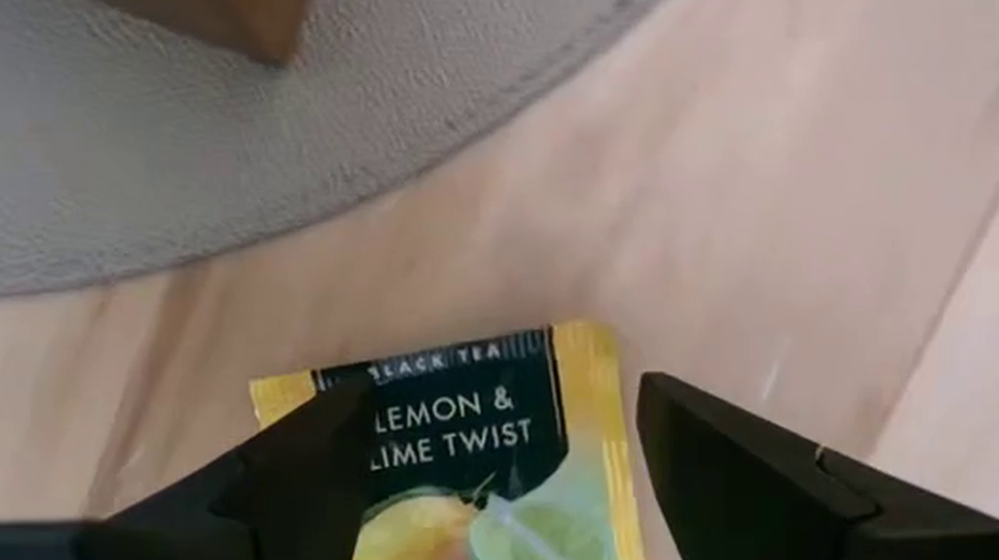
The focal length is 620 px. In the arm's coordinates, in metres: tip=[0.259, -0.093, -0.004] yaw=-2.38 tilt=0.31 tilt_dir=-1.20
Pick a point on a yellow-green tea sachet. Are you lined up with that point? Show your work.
Yellow-green tea sachet: pixel (498, 540)
Where the gripper would land: (511, 403)
Offset right in the image ≈ -0.002 m
Offset up in the image ≈ -0.026 m
Image right, in the arm's axes = (cos(yaw), sin(yaw)) = (cos(-2.38), sin(-2.38)) = (-0.724, -0.690)
Image up, in the arm's axes = (-sin(yaw), cos(yaw)) = (0.690, -0.724)
Move = offset right × image right + offset up × image up = -0.002 × (-0.724, -0.690) + (-0.026) × (0.690, -0.724) = (-0.016, 0.020) m
New position = tip + move = (0.259, -0.093) + (-0.016, 0.020) = (0.243, -0.073) m
Length of the move = √((-0.016)² + 0.020²) = 0.026 m
Lined up (within 0.02 m)? 0.026 ≥ 0.02, so no
